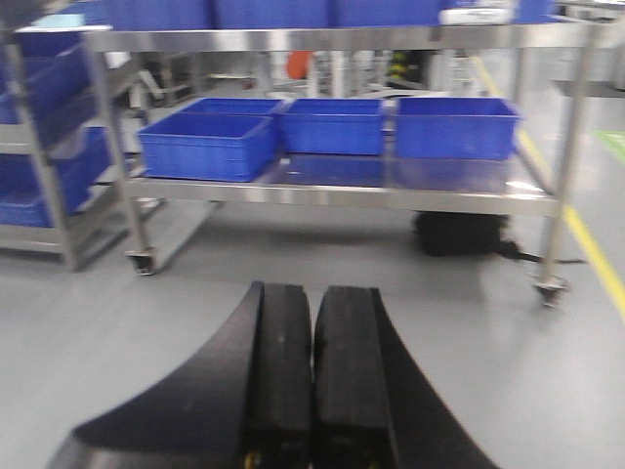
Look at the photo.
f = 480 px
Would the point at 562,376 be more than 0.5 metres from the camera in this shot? Yep.
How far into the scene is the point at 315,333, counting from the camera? 0.10 metres.
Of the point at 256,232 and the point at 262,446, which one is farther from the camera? The point at 256,232.
